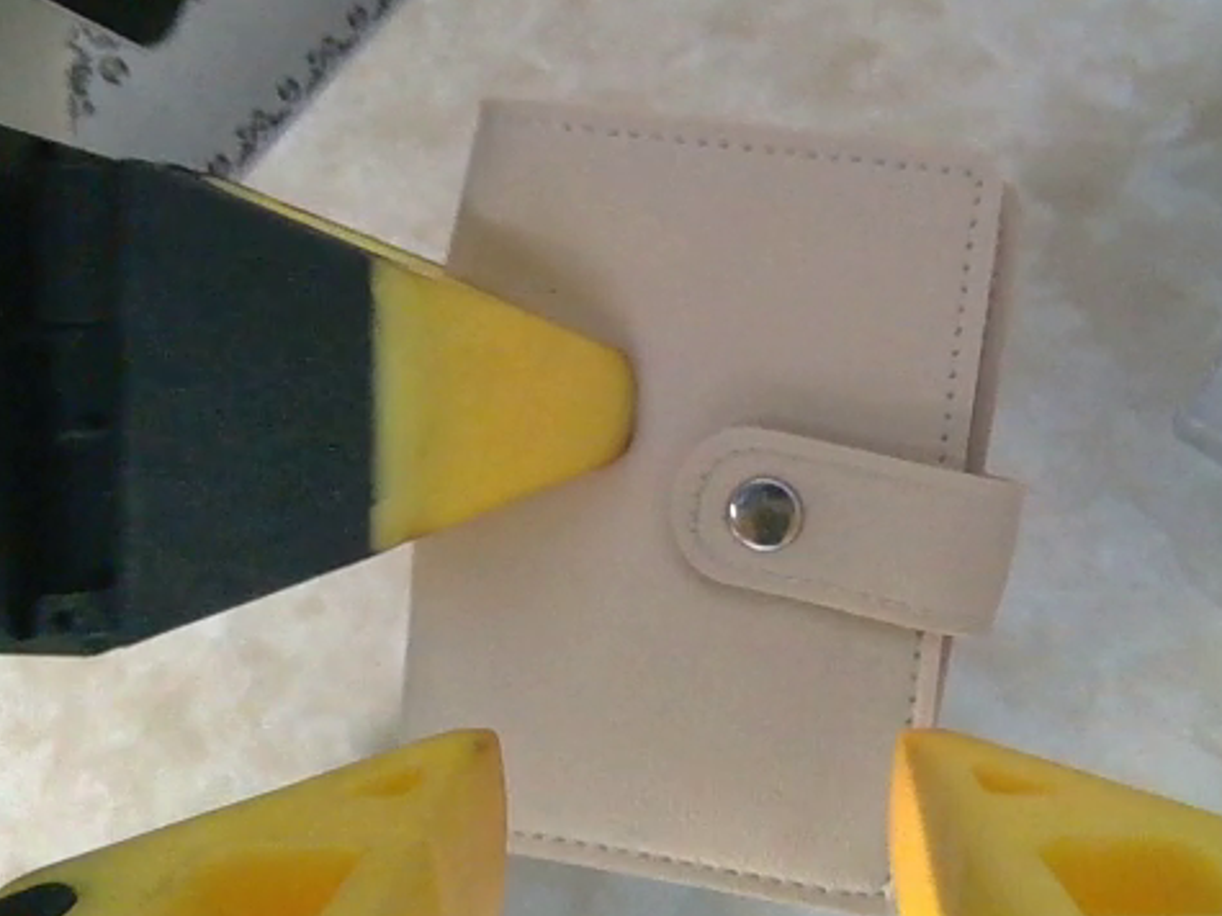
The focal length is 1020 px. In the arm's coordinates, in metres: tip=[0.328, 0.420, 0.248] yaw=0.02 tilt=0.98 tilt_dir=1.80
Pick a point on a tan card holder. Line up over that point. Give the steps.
Tan card holder: at (716, 621)
Spot straight below the gripper: (802, 831)
Gap right in the picture ≈ -0.008 m
Gap up in the picture ≈ 0.026 m
Picture right, in the arm's axes = (cos(yaw), sin(yaw)) = (cos(0.02), sin(0.02)) = (1.000, 0.020)
Picture up, in the arm's axes = (-sin(yaw), cos(yaw)) = (-0.020, 1.000)
Move = gap right · picture right + gap up · picture up = -0.008 · (1.000, 0.020) + 0.026 · (-0.020, 1.000) = (-0.009, 0.026) m
Goal = tip + move = (0.328, 0.420) + (-0.009, 0.026) = (0.319, 0.446) m
Distance to move = √((-0.009)² + 0.026²) = 0.028 m
Lined up before the move (within 0.02 m)? 0.028 ≥ 0.02, so no
